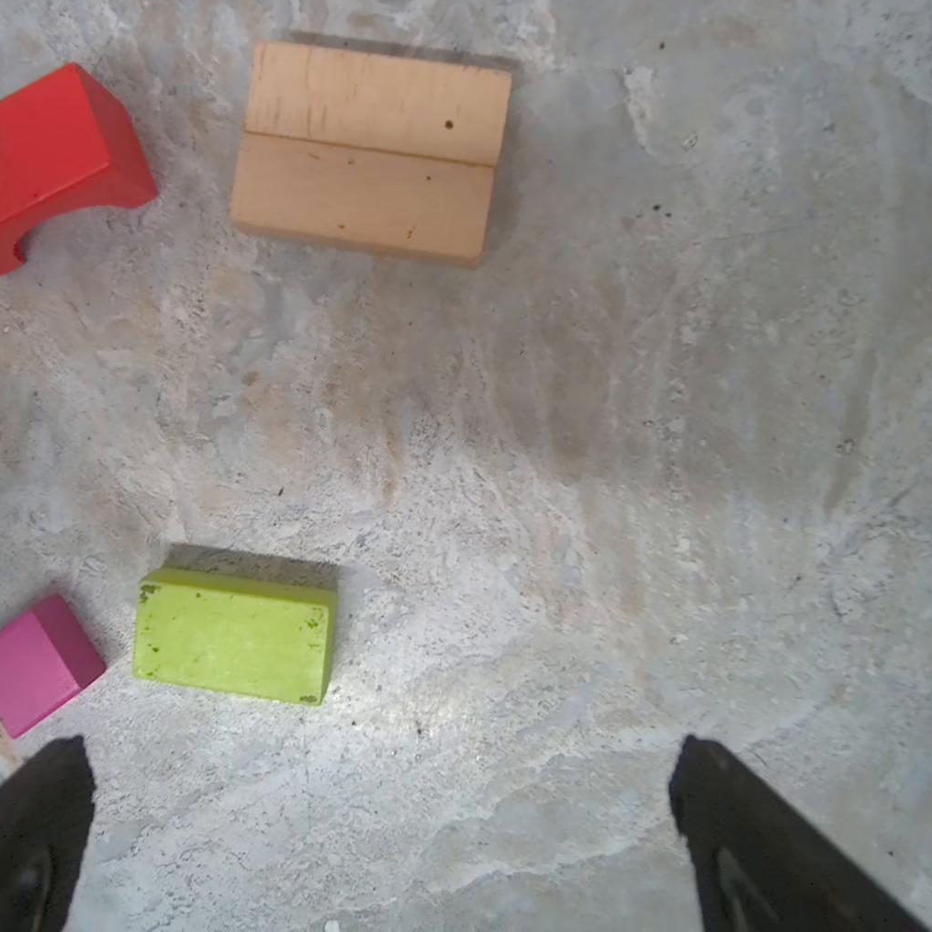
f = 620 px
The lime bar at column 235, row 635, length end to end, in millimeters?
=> 61mm.
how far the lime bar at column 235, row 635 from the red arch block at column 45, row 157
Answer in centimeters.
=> 14.0cm.
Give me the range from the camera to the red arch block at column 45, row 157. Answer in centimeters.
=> 17.2cm.
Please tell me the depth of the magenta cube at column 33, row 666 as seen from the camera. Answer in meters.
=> 0.197m.
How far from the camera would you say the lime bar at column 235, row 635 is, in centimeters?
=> 18.9cm.
